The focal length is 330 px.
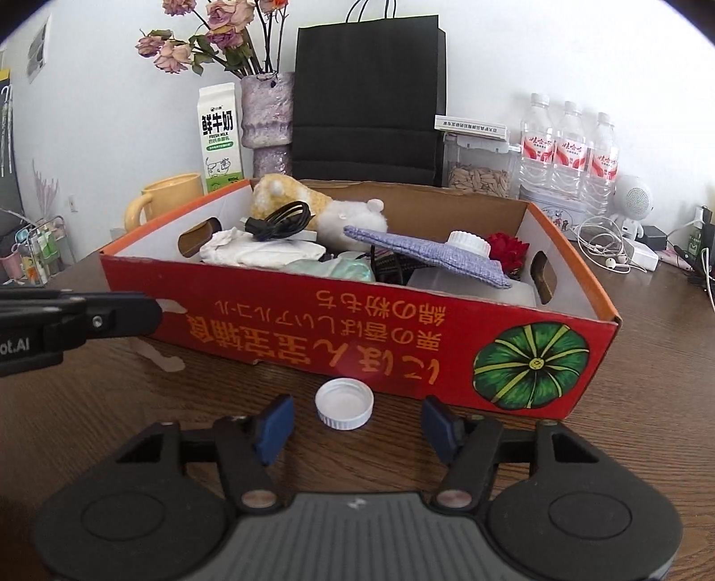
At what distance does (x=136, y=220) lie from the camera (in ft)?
1.142

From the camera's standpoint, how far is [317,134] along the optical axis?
0.498m

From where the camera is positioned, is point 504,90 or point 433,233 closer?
point 433,233

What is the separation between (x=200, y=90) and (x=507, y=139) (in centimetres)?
54.0

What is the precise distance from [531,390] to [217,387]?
0.176 m

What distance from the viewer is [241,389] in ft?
0.602

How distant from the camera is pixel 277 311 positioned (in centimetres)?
16.3

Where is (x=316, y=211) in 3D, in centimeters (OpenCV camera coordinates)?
(-4.0, -10.5, 30.2)

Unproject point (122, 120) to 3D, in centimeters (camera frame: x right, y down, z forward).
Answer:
(-76.7, -65.7, 72.1)

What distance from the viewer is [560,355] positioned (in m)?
0.136

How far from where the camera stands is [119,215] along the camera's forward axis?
3.141 feet

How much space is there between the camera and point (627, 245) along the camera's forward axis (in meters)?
0.375

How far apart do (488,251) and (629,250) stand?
324mm

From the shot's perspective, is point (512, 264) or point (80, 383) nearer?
point (80, 383)

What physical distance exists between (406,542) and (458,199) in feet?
1.079

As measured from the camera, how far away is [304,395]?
0.180 metres

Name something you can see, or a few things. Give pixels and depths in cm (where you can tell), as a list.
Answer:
- white bottle cap [344, 403]: 16.8 cm
- small clear plastic spoon [172, 364]
- red cardboard box [357, 330]: 15.8 cm
- purple woven pouch [425, 257]: 17.0 cm
- wooden table [133, 402]: 16.9 cm

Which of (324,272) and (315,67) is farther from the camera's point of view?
(315,67)
